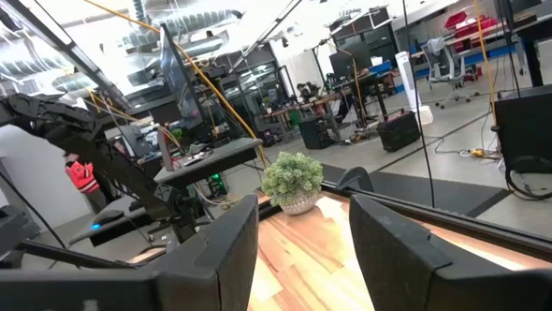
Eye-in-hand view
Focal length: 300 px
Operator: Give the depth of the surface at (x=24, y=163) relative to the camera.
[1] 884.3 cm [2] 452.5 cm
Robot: [2]
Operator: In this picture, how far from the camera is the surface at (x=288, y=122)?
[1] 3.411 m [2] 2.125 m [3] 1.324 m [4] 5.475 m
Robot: [4]
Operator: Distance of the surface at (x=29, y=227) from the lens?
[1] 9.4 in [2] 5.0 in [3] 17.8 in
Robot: [3]
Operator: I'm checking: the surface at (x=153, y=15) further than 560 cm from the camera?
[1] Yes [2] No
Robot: [2]
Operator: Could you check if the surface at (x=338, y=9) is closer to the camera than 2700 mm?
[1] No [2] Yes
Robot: [1]
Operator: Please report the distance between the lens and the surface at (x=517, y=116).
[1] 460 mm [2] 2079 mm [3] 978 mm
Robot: [2]
